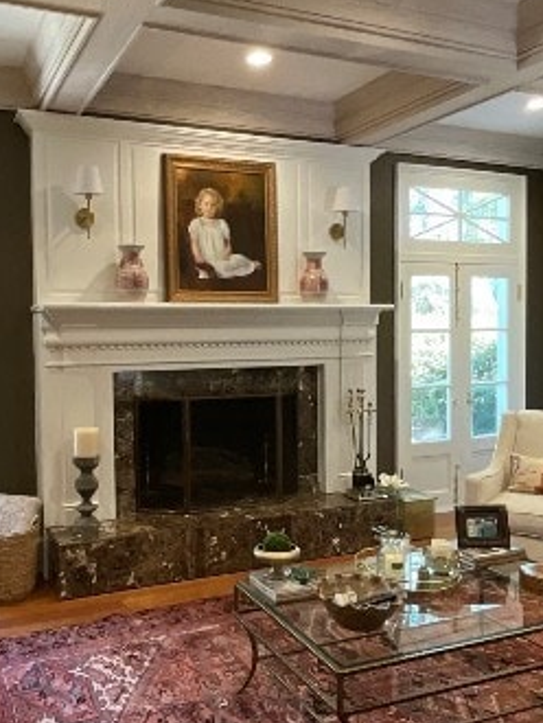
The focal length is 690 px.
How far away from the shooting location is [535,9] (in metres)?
3.22

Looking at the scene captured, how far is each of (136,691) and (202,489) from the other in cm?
182

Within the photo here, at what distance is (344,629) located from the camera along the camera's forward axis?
2424 millimetres

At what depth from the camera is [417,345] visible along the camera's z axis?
17.6 ft

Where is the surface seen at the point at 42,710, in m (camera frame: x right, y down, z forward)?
(-0.85, 1.29, 2.49)

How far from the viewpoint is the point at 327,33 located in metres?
2.88

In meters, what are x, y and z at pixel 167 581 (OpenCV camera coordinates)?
(-0.61, 1.25, 3.90)

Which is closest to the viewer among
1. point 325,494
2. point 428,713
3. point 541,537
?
point 428,713

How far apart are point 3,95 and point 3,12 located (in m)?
0.76

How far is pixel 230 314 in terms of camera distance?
4357 millimetres

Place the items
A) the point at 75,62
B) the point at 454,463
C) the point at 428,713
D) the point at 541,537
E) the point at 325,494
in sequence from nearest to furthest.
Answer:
the point at 428,713, the point at 75,62, the point at 541,537, the point at 325,494, the point at 454,463

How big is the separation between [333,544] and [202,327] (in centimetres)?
157

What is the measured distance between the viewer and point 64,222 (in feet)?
12.9

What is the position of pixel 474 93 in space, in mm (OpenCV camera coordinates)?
(1032, -1402, 3744)

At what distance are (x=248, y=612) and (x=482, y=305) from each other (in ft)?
11.2

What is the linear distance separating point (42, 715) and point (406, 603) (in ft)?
4.60

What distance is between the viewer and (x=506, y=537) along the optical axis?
3249mm

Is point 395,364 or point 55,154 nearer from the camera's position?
point 55,154

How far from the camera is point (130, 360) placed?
413 cm

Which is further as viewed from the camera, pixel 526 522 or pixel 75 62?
pixel 526 522

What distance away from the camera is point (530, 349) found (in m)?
5.93

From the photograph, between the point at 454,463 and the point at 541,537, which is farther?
the point at 454,463

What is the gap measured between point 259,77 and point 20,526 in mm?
2911
